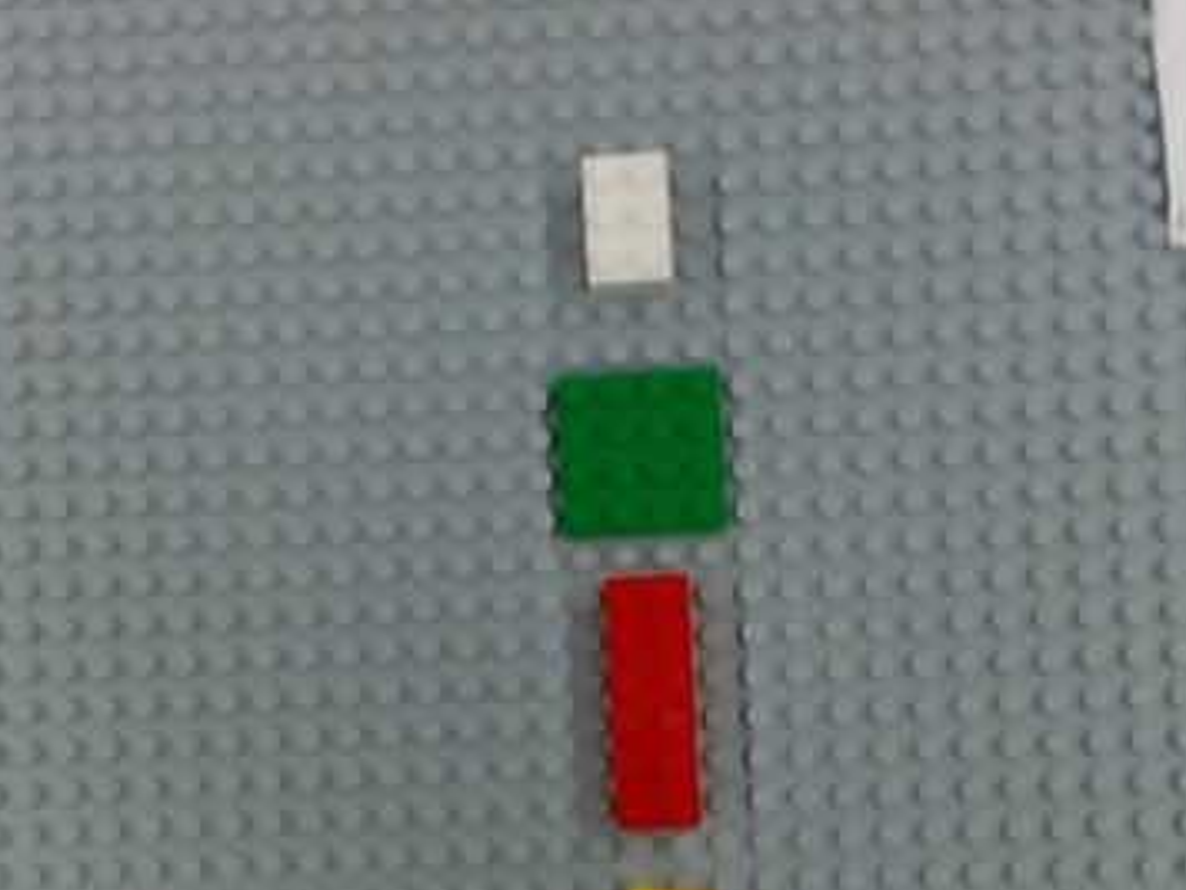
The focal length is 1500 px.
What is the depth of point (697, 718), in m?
0.287
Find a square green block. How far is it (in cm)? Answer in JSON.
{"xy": [641, 421], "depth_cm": 28.6}
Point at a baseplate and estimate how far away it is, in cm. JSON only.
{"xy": [94, 648], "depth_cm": 29.4}
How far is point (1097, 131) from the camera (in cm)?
28.8
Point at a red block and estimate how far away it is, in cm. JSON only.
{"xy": [647, 598], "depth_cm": 28.0}
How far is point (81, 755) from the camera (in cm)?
29.3
